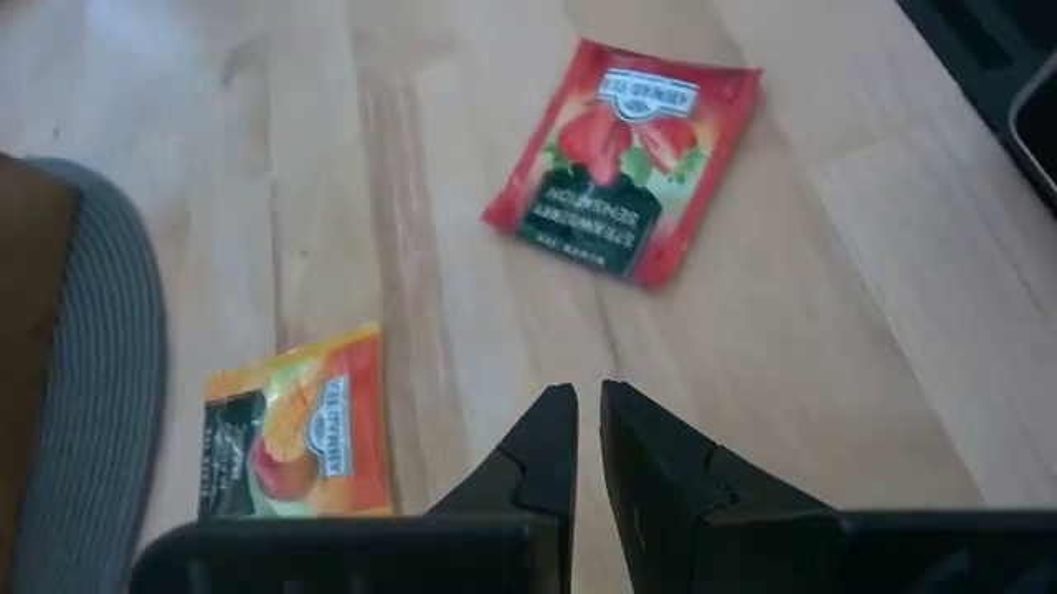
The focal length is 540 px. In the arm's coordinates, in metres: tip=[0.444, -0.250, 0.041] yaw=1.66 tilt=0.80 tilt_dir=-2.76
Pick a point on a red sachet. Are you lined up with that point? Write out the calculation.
Red sachet: at (626, 159)
Spot straight below the gripper: (613, 426)
Gap right in the picture ≈ 0.011 m
Gap up in the picture ≈ 0.079 m
Picture right, in the arm's axes = (cos(yaw), sin(yaw)) = (cos(1.66), sin(1.66)) = (-0.089, 0.996)
Picture up, in the arm's axes = (-sin(yaw), cos(yaw)) = (-0.996, -0.089)
Move = gap right * picture right + gap up * picture up = 0.011 * (-0.089, 0.996) + 0.079 * (-0.996, -0.089) = (-0.080, 0.004) m
New position = tip + move = (0.444, -0.250) + (-0.080, 0.004) = (0.364, -0.246) m
Length of the move = sqrt((-0.080)^2 + 0.004^2) = 0.080 m
Lined up (within 0.02 m)? 0.080 >= 0.02, so no
